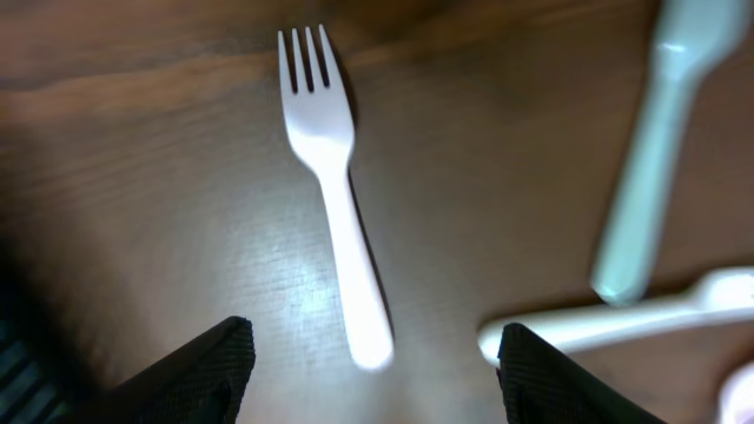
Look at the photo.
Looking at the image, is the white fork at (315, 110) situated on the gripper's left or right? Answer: left
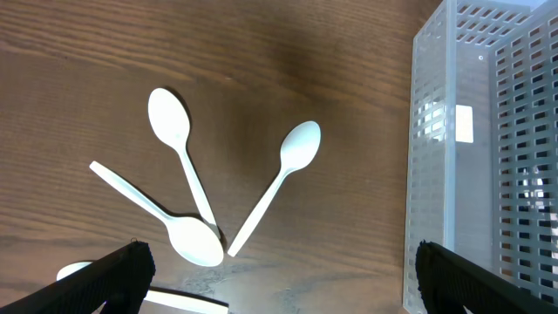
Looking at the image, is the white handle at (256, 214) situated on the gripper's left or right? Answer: left
